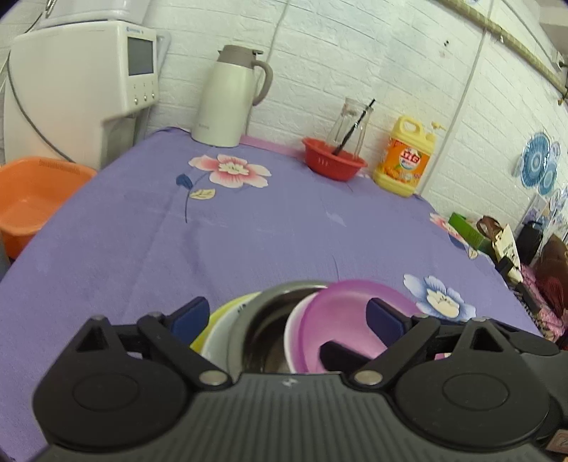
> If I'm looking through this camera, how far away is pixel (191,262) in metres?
0.249
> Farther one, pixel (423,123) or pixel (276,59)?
pixel (423,123)
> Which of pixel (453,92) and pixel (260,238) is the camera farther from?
pixel (453,92)
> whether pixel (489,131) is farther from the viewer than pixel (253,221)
Yes.
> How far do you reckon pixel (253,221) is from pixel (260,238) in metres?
0.039
